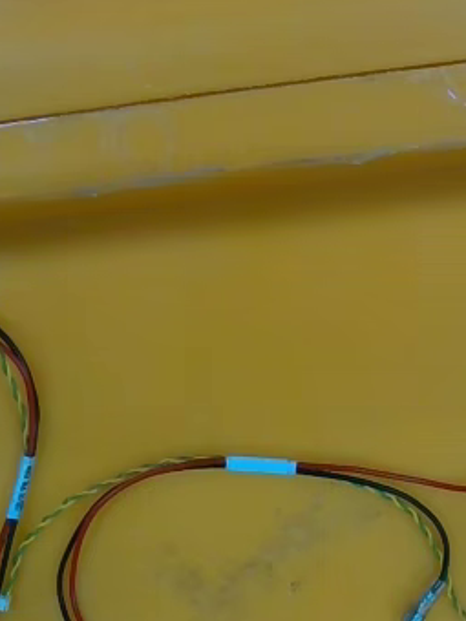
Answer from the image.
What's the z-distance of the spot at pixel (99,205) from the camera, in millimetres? Close to 222 mm.
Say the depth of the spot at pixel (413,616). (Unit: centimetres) About 24.0 cm from the camera.
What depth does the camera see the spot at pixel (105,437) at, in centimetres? The spot at pixel (105,437) sits about 23.5 cm away.
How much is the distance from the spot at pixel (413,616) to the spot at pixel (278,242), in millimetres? 138 mm
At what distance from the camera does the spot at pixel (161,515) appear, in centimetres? The depth is 23.8 cm.
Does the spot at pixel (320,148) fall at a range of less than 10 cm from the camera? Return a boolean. False
